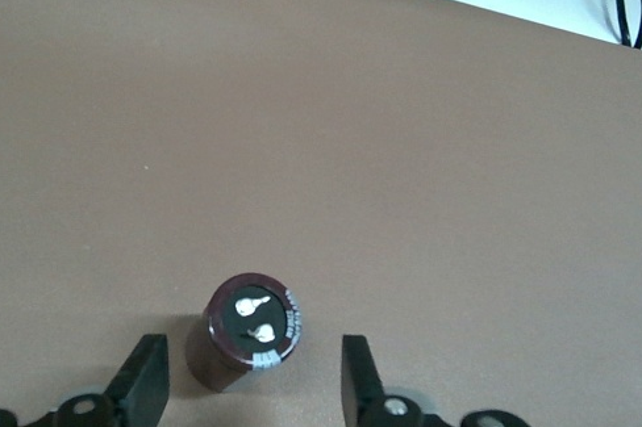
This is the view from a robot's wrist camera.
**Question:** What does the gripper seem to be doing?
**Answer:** Picking up a small part

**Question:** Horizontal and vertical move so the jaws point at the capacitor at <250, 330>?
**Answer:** 0.0 cm left; 2.0 cm up

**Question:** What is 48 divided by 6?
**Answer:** 8

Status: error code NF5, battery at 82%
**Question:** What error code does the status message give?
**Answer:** NF5

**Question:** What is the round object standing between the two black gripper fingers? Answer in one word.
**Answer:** Capacitor

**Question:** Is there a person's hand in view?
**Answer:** No, there isn't

